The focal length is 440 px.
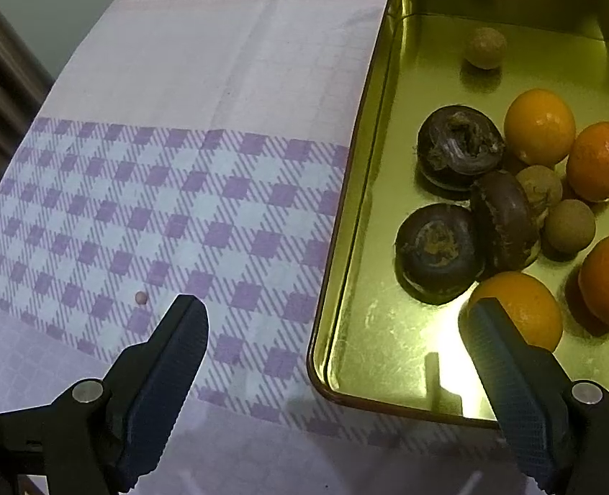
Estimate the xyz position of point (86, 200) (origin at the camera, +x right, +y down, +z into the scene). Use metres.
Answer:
(-0.130, -0.024, 0.240)

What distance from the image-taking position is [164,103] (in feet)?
0.838

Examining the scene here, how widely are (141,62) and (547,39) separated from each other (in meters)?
0.274

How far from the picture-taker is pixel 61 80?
0.954ft

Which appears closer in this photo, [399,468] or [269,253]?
[399,468]

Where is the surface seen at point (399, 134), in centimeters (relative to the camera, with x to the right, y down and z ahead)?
(4.8, -5.7, 21.5)

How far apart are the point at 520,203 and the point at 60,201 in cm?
25.1

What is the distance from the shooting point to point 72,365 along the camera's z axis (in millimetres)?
203

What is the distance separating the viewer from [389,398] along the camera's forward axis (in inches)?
6.79

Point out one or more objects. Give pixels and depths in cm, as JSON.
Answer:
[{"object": "checked cloth", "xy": [161, 71], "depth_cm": 26.8}]

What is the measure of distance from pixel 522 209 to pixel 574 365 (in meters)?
0.075

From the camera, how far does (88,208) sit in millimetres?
238

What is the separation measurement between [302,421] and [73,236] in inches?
6.47

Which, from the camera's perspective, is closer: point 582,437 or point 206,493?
point 582,437

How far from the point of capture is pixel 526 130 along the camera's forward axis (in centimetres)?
17.5

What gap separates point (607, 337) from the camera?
16.0cm

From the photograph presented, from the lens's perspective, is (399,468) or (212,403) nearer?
(399,468)

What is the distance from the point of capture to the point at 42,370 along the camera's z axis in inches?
8.09
